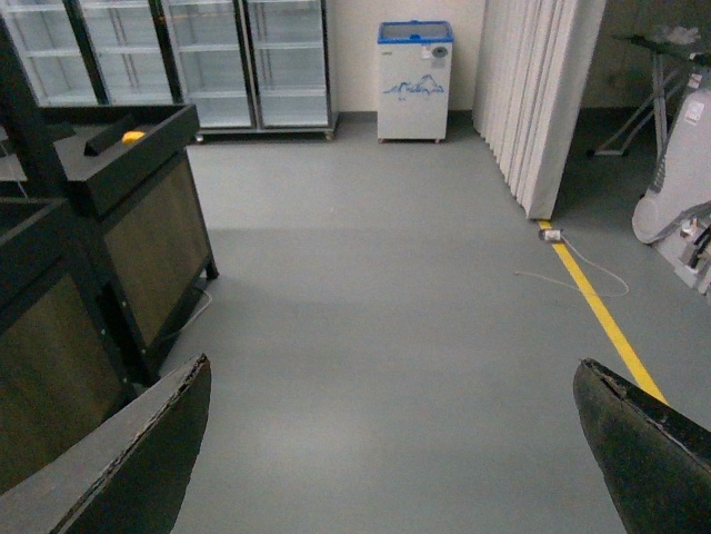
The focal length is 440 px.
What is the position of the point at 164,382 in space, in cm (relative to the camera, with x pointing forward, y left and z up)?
(8.5, 3.7, -2.1)

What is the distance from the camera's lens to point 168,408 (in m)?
0.08

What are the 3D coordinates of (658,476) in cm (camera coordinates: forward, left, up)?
(7.5, -5.2, -3.5)

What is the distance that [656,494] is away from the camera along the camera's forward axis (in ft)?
0.25

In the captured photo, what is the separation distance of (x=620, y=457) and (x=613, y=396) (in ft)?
0.04

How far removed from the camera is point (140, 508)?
2.89 inches

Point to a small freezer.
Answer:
[413, 78]

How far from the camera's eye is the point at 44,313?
0.89 m

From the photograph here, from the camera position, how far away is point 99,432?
7.2 cm

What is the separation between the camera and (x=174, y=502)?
8.4 cm

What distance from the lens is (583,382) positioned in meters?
0.10

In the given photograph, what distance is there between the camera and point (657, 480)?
7.6 centimetres
